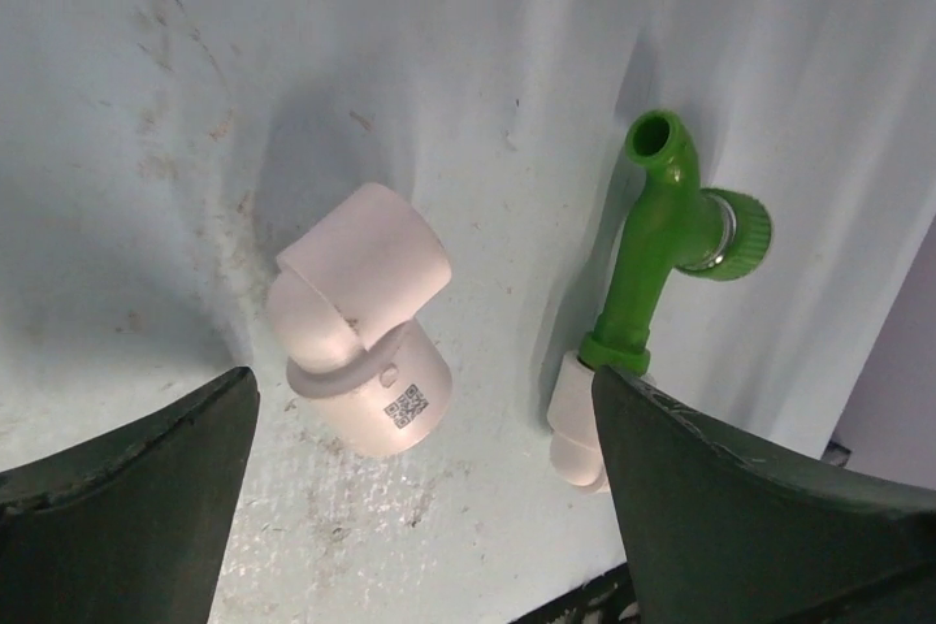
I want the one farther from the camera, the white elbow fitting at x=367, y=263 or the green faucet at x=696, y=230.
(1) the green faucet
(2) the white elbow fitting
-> 1
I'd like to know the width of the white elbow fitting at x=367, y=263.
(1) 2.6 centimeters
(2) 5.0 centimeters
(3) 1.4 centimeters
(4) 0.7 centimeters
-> 2
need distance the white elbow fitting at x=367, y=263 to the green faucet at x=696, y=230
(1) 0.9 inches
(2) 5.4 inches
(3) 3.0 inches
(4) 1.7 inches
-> 2
